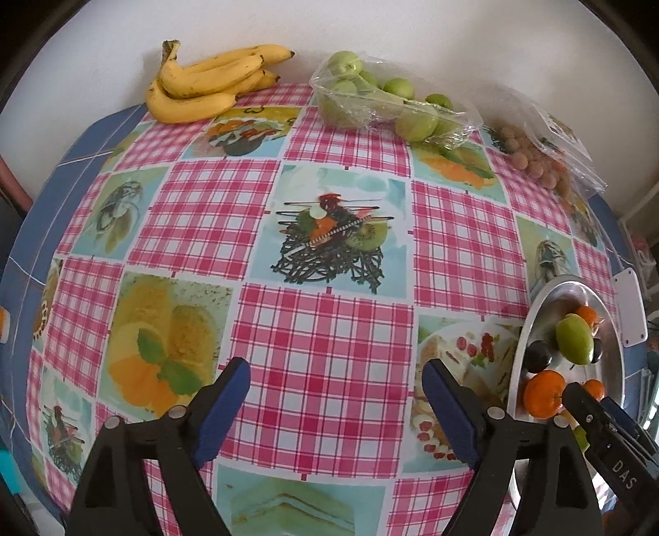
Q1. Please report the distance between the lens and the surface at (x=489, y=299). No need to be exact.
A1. 183 mm

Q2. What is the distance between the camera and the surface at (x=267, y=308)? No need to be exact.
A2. 169 mm

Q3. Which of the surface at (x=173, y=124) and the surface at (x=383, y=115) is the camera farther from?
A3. the surface at (x=173, y=124)

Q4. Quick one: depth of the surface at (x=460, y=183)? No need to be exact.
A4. 223 mm

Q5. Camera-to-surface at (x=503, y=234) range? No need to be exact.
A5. 207 mm

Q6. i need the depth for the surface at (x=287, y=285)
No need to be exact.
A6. 176 mm

